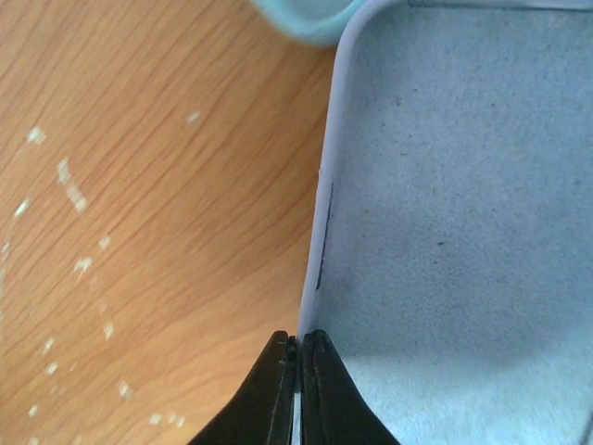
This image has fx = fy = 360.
### How far off is the phone case at (445, 213) from whoever took this picture?
9.2 cm.

### Is point (395, 369) more than 4.7 cm from where the picture was taken? Answer yes or no.
Yes.

### 30 cm — is point (123, 263) closer than that to the camera? Answer yes or no.
Yes.

### How far back from the lens is point (178, 206)?
11.9 cm.

### Depth reading at point (89, 204)?
13.5 cm.

